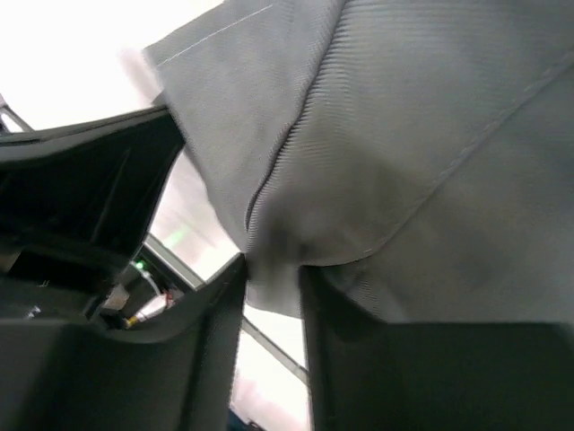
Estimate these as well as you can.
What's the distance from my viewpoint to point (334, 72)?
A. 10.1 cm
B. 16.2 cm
A
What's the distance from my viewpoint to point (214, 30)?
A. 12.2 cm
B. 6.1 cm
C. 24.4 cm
A
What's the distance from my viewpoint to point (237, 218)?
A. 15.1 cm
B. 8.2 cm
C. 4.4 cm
A
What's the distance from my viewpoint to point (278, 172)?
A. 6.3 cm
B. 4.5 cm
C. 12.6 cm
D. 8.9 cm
C
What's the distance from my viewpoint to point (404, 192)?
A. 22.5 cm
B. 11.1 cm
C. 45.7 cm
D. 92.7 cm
B
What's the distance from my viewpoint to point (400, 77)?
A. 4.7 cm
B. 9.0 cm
B
